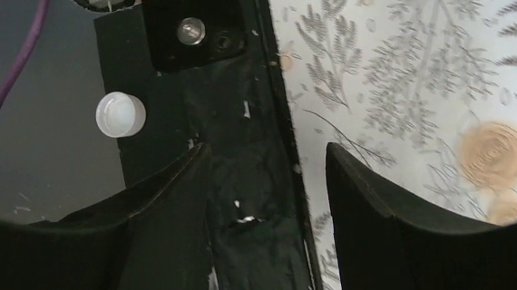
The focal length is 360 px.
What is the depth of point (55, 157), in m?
0.27
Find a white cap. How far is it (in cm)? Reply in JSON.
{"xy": [120, 115], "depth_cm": 24.4}
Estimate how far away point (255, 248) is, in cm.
23.3
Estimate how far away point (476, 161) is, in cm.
21.0
